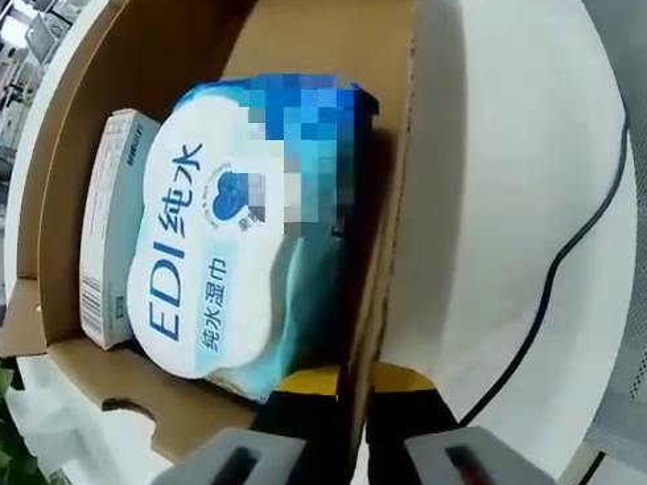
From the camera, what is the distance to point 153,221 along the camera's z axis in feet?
0.304

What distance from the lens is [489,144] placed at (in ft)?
0.398

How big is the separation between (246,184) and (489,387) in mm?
151

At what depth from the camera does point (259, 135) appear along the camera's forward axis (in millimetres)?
84

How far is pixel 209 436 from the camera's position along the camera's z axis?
0.074 m

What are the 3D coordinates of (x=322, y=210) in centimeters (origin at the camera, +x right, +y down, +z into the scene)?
(0.0, -1.0, 9.1)

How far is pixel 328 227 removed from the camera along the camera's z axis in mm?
94

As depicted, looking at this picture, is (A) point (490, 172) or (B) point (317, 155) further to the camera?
(A) point (490, 172)

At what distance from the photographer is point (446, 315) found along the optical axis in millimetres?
124

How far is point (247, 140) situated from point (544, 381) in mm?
188

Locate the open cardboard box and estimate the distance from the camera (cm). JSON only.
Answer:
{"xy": [306, 25], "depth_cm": 14.7}

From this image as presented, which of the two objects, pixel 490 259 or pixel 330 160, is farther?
pixel 490 259

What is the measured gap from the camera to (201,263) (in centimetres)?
8.7

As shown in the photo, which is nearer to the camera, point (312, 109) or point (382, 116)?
point (312, 109)

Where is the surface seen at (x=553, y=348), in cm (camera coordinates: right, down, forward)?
(12.6, 6.0, 10.7)

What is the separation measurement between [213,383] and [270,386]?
0.029 m

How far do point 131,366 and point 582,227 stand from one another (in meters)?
0.240

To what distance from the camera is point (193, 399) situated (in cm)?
8.8
